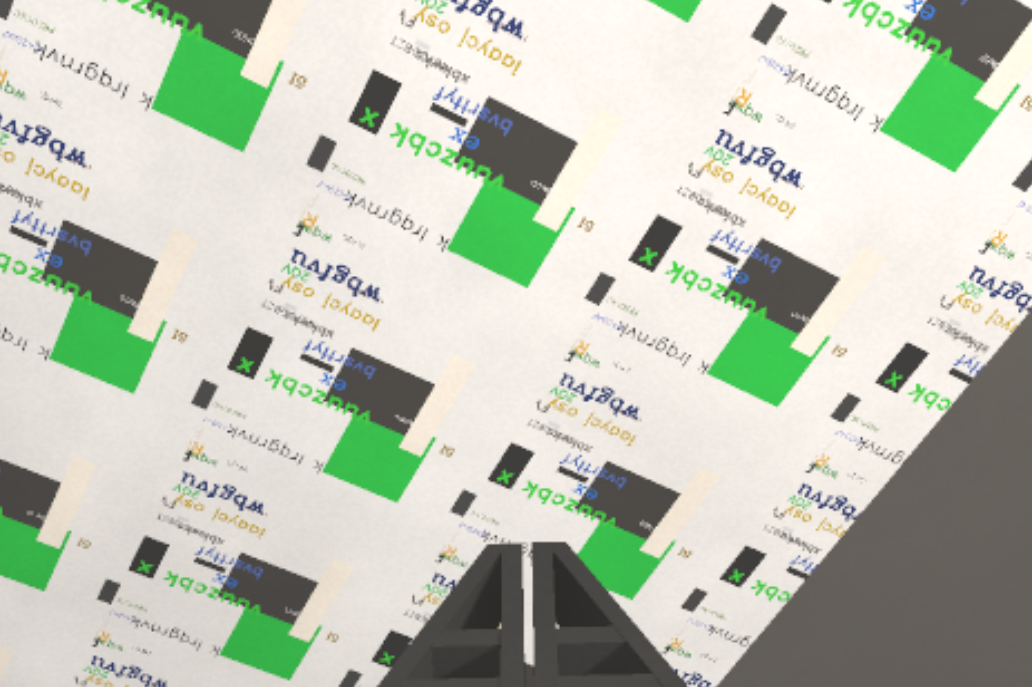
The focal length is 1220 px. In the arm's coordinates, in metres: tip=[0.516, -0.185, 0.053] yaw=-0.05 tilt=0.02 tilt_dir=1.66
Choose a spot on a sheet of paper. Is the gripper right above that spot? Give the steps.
Sheet of paper: pixel (449, 213)
Where the gripper would land: (522, 248)
Offset right in the picture ~ -0.012 m
Offset up in the picture ~ 0.006 m
Picture right, in the arm's axes = (cos(yaw), sin(yaw)) = (cos(-0.05), sin(-0.05)) = (0.999, -0.050)
Picture up, in the arm's axes = (-sin(yaw), cos(yaw)) = (0.050, 0.999)
Move = offset right * picture right + offset up * picture up = -0.012 * (0.999, -0.050) + 0.006 * (0.050, 0.999) = (-0.012, 0.007) m
Target = tip + move = (0.516, -0.185) + (-0.012, 0.007) = (0.504, -0.178) m
Distance to move = sqrt((-0.012)**2 + 0.007**2) = 0.014 m
Lined up (within 0.02 m)? 0.014 < 0.02, so yes
